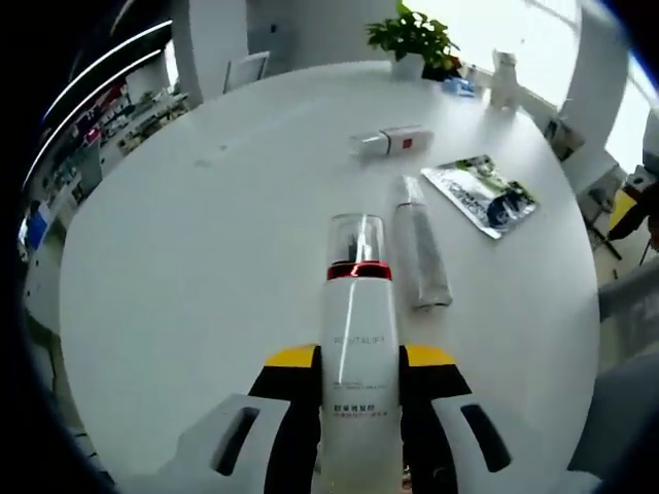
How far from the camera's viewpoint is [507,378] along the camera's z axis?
0.364 feet

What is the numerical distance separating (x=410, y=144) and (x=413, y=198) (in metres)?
0.131

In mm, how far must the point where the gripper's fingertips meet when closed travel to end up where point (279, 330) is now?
46

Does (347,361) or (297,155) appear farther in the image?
(297,155)

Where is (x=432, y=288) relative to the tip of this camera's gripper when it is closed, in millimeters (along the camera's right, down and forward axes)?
(52, -29, 1)

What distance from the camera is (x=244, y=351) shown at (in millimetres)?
123

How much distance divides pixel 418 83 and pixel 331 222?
2.602 ft

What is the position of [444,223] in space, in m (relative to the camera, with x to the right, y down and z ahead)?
(0.087, -0.028, 0.191)

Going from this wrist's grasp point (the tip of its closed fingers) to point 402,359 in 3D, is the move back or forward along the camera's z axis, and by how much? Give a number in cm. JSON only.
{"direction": "back", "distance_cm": 3.4}

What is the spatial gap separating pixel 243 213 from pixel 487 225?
243 millimetres

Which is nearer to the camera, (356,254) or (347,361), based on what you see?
(347,361)

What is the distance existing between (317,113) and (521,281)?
0.406 metres

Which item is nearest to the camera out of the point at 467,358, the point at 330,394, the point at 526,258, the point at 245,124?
the point at 330,394

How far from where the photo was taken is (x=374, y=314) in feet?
0.338

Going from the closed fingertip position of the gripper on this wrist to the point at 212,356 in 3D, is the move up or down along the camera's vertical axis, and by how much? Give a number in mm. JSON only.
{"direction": "down", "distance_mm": 21}

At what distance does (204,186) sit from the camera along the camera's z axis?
0.220 meters

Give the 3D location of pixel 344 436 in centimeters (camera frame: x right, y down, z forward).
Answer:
(-0.3, 7.7, 6.8)

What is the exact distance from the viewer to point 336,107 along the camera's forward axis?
14.34 inches

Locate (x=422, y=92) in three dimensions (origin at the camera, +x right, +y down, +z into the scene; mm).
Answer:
(224, -507, 521)

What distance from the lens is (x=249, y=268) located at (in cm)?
15.9

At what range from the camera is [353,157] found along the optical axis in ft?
0.813

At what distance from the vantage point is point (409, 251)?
0.145 m

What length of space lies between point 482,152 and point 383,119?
0.592 feet

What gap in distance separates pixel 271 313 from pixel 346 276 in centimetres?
6.4

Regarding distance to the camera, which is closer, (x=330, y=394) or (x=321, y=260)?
(x=330, y=394)

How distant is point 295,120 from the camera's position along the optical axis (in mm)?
323

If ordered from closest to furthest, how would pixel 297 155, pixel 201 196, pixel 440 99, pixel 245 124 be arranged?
pixel 201 196
pixel 297 155
pixel 245 124
pixel 440 99
